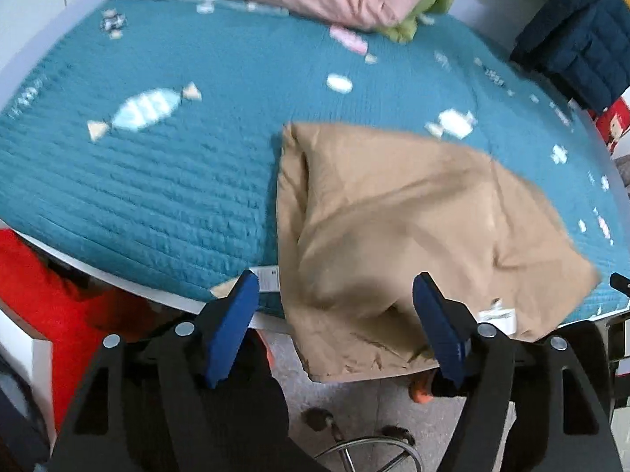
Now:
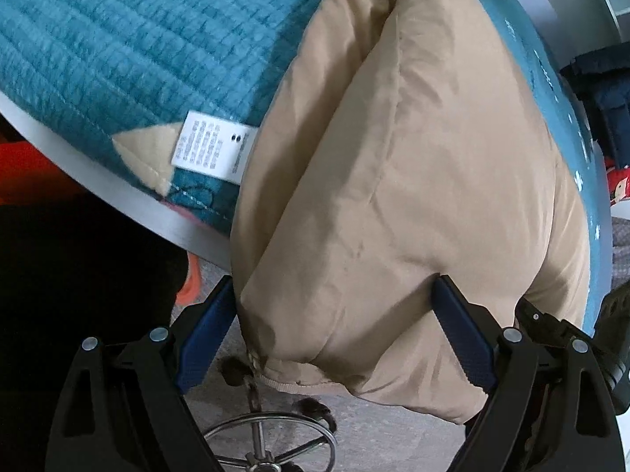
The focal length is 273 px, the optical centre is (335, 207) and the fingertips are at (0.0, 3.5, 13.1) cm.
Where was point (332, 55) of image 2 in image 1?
[290, 216]
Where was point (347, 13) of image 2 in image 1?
[289, 190]
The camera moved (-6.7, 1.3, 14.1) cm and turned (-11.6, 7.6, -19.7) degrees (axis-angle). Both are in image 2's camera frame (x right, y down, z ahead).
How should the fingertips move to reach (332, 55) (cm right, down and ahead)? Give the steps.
Same point in image 1: (290, 216)
Lens distortion: too large to triangulate
Depth by eye ~ 11.9 cm
Right of the camera ~ -0.1 cm
Down from the camera ~ -7.4 cm
From the fingertips = (right, down, depth) - fingertips = (-0.1, -7.4, 11.9) - (0.0, 3.5, 13.1) = (-0.1, -10.9, -1.2) cm
Is that point where the fingertips would close? no
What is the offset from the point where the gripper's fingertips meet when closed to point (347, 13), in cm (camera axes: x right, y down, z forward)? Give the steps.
Same point in image 1: (289, 190)
Lens distortion: too large to triangulate
Depth by eye ~ 12.3 cm
Right of the camera ~ 0.7 cm
Down from the camera ~ -10.7 cm
From the fingertips = (right, down, depth) - fingertips = (0.7, -10.7, 12.3) - (0.0, 3.5, 13.1) = (0.7, -14.2, -0.8) cm
Is that point where the fingertips would close? no
